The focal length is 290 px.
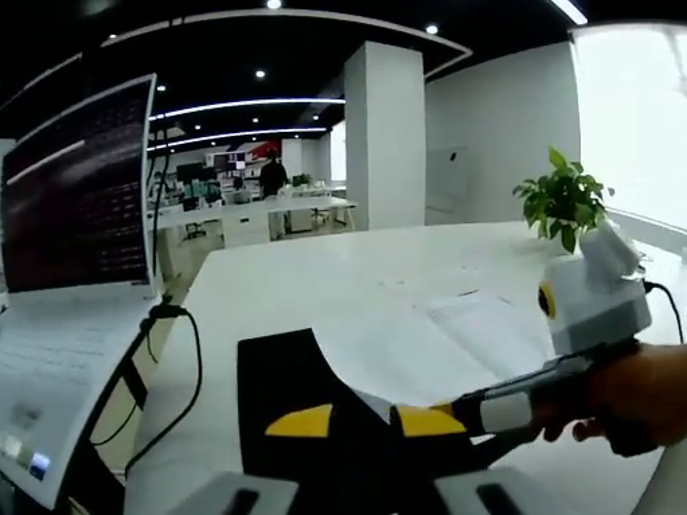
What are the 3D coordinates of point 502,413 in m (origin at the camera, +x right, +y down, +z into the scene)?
(0.096, 0.094, 0.133)

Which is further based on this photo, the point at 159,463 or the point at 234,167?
the point at 234,167

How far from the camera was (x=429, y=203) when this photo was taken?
389.0 cm

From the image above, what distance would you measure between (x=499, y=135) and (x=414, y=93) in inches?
41.90

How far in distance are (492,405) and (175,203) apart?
6016 mm

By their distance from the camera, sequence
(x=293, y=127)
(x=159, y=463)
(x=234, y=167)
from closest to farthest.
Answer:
(x=159, y=463) < (x=234, y=167) < (x=293, y=127)

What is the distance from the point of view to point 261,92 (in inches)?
173.81

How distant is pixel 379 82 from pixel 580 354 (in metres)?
3.19

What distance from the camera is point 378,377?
0.32 meters

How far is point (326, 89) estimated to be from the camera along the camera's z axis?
467.2 cm

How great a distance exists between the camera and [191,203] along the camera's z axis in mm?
4783

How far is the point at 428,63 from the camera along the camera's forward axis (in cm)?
335.6

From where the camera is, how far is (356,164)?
10.032ft

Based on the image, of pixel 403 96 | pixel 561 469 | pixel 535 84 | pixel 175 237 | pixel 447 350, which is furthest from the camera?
pixel 175 237

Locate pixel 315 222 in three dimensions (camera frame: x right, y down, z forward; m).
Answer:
(-0.529, -0.655, 5.248)

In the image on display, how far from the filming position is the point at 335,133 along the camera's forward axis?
600.2 centimetres

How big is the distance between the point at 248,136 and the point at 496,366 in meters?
7.07

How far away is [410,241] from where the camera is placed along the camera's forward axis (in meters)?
1.01

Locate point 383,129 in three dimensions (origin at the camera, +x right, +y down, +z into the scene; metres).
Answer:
(0.408, -1.371, 2.787)

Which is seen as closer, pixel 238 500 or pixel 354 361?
pixel 238 500

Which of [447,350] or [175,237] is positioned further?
[175,237]

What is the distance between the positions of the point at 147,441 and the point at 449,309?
48.9 centimetres

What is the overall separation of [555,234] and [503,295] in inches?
19.07
